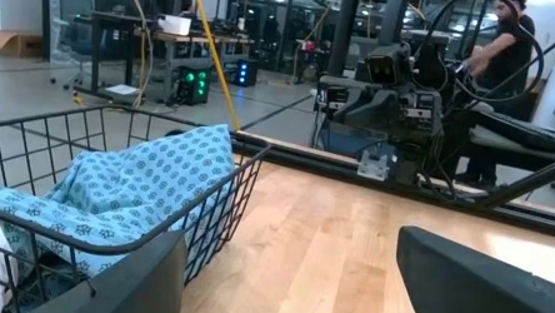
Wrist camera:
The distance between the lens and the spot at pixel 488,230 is sixty-seven centimetres.
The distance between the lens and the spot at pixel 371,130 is fifty-eight centimetres.
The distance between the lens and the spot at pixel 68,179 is forty-one centimetres.
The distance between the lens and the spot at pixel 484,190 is seventy-nine centimetres.
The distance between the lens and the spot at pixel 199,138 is forty-three centimetres.
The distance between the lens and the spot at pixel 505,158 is one hundred fifteen centimetres.
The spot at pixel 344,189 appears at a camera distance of seventy-three centimetres.
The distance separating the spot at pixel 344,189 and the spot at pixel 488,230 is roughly twenty-four centimetres.
